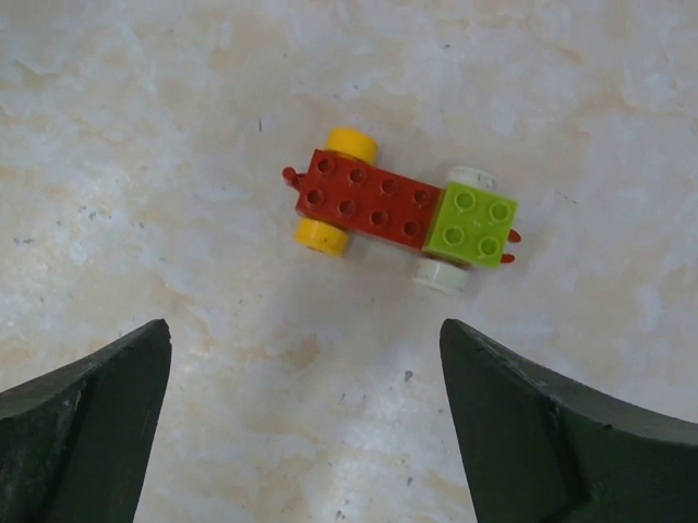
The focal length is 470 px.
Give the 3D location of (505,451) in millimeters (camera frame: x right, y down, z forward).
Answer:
(32, 39, 97)

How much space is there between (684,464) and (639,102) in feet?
0.882

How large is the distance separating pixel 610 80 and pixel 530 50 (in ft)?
0.152

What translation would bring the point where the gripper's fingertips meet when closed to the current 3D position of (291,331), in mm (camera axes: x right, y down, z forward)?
(-18, 16, 105)

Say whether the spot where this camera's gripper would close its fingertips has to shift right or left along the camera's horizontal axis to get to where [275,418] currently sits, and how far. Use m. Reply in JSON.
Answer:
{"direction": "left", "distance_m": 0.026}

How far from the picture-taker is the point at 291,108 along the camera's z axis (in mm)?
258

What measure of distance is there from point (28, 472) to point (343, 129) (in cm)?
19.9

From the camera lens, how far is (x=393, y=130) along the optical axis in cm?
26.0

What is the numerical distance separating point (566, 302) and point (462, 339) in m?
0.156

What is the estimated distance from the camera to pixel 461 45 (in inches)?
10.36

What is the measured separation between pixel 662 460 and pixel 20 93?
0.318m

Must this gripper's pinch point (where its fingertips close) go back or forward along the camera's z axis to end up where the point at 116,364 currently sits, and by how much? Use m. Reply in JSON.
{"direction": "back", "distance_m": 0.047}

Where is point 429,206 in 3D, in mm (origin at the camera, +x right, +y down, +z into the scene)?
(38, -26, 230)

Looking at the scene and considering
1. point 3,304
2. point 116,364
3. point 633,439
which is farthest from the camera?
point 3,304

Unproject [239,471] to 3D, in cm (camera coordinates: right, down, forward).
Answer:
(-5.9, 11.3, 24.9)

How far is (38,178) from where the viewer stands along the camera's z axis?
251mm

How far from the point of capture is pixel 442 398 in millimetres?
255

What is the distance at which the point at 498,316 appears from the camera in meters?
0.258

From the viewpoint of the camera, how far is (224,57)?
10.13 inches

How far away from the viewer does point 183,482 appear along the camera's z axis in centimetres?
24.8

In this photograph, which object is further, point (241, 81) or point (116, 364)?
point (241, 81)

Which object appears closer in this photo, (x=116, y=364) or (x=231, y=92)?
(x=116, y=364)

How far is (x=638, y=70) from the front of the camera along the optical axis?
26.7 centimetres

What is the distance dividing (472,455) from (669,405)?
0.660ft

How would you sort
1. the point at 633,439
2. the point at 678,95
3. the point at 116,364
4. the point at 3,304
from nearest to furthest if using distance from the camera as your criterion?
the point at 633,439, the point at 116,364, the point at 3,304, the point at 678,95

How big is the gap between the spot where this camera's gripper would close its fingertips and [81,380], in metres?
0.072
